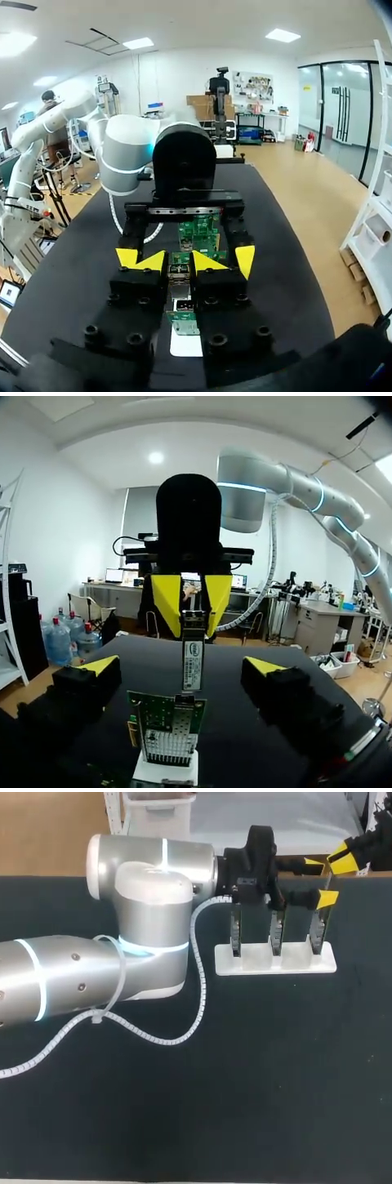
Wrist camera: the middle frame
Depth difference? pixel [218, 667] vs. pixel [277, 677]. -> Roughly 14.1 inches.
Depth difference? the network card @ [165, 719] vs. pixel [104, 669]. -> Roughly 1.5 inches.
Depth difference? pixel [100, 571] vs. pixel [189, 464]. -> Roughly 25.6 inches.
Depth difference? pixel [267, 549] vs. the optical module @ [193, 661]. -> Roughly 106.2 inches.
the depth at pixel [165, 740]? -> Roughly 4.5 inches.
